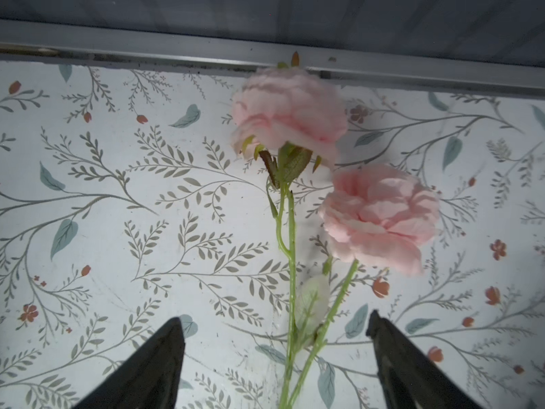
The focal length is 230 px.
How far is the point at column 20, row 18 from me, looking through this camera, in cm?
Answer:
Around 20.3cm.
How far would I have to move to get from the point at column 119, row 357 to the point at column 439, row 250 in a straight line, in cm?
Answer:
Around 28.0cm.
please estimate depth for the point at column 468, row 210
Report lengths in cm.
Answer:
Around 20.1cm.
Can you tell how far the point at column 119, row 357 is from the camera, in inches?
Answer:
Around 7.4in.
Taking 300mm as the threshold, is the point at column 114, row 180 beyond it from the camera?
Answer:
Nope.
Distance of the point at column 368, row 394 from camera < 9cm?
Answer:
Nope.
